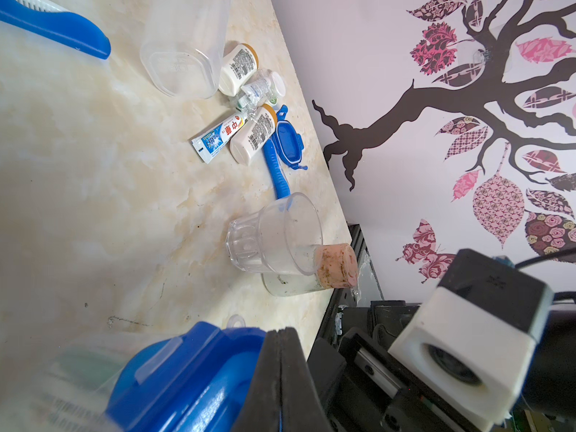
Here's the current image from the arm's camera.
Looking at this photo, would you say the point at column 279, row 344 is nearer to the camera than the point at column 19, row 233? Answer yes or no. yes
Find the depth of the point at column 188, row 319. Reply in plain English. The image puts the point at column 188, row 319 at a depth of 232 millimeters.
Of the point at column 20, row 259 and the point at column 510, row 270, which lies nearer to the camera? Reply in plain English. Weighing the point at column 20, row 259 against the point at column 510, row 270 for camera distance, the nearer is the point at column 510, row 270.
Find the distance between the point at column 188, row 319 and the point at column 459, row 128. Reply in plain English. Measured in 3D, the distance from the point at column 188, row 319 to the point at column 459, row 128 is 646 millimeters.
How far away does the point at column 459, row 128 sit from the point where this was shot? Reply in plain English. The image puts the point at column 459, row 128 at a depth of 561 millimeters.
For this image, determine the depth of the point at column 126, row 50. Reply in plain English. Relative to the camera, the point at column 126, row 50 sits at a depth of 221 millimeters.
